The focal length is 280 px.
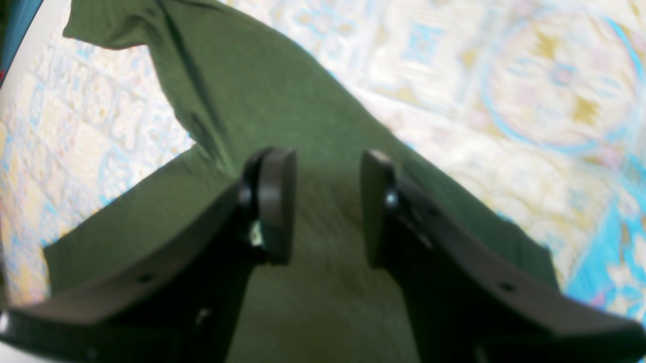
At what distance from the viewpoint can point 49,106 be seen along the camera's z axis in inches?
19.36

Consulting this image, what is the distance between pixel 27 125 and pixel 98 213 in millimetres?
338

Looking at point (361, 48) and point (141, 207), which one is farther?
point (141, 207)

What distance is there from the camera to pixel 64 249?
45.1cm

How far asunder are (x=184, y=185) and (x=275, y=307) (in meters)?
0.157

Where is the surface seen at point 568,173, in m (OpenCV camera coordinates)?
(0.145, -0.005, 0.163)

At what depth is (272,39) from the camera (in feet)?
0.870

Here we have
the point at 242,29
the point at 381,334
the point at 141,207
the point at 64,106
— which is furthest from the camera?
the point at 64,106

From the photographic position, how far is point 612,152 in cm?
15.4

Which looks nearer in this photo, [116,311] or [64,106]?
[116,311]

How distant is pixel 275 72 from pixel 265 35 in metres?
0.040

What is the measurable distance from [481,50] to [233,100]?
0.739 ft

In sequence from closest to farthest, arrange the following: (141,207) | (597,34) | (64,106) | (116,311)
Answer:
(116,311) → (597,34) → (141,207) → (64,106)

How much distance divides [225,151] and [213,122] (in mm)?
41

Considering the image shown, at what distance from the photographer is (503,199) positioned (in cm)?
17.7

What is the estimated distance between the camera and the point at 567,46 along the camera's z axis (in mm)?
163

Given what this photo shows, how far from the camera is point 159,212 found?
312 mm

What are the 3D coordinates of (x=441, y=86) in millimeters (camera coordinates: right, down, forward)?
(83, -67, 195)

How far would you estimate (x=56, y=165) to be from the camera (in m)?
0.472

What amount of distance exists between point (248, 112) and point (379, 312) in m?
0.220

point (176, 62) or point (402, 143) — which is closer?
point (402, 143)

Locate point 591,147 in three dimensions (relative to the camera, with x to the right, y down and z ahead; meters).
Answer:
(0.155, -0.020, 0.158)

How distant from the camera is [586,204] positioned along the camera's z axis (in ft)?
0.520
